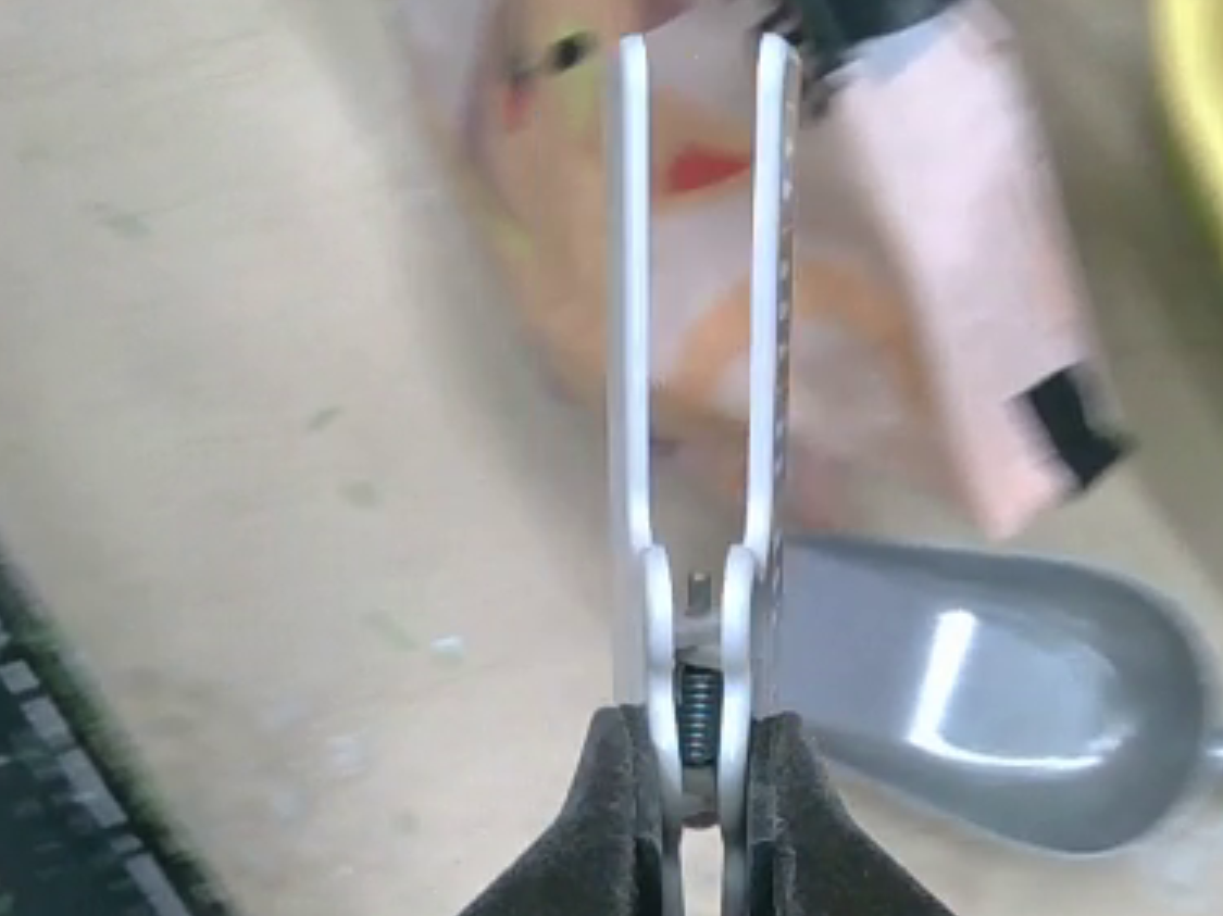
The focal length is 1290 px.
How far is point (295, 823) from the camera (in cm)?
38.5
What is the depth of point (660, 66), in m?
0.260
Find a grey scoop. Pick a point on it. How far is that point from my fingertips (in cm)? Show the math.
Where the fingertips would meet: at (709, 733), depth: about 15.0 cm
Grey scoop: at (1028, 695), depth: about 39.0 cm
Ahead = object depth - fingertip depth = 39.0 - 15.0 = 24.0 cm
Right of the fingertips: about 9.5 cm
Down from the fingertips: about 1.4 cm
Straight-line distance = sqrt(ahead^2 + right^2 + down^2) = sqrt(24.0^2 + 9.5^2 + 1.4^2) = 25.8 cm
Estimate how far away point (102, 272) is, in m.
0.387
